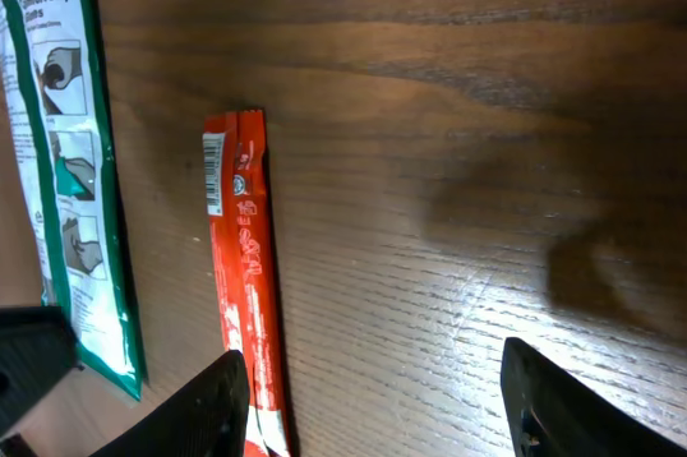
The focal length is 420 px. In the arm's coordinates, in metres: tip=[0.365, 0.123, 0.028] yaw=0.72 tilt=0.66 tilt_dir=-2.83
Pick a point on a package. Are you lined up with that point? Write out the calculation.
Package: pixel (235, 129)
Going straight down, the gripper lands at: (440, 322)
Gap right in the picture: about -0.085 m
Gap up in the picture: about 0.060 m
Picture right, in the arm's axes = (cos(yaw), sin(yaw)) = (cos(0.72), sin(0.72)) = (0.752, 0.659)
Picture up, in the arm's axes = (-sin(yaw), cos(yaw)) = (-0.659, 0.752)
Move = gap right * picture right + gap up * picture up = -0.085 * (0.752, 0.659) + 0.060 * (-0.659, 0.752) = (-0.103, -0.011) m
New position = tip + move = (0.365, 0.123) + (-0.103, -0.011) = (0.262, 0.112) m
Distance to move = sqrt((-0.103)^2 + (-0.011)^2) = 0.104 m
Lined up (within 0.02 m)? 0.104 >= 0.02, so no
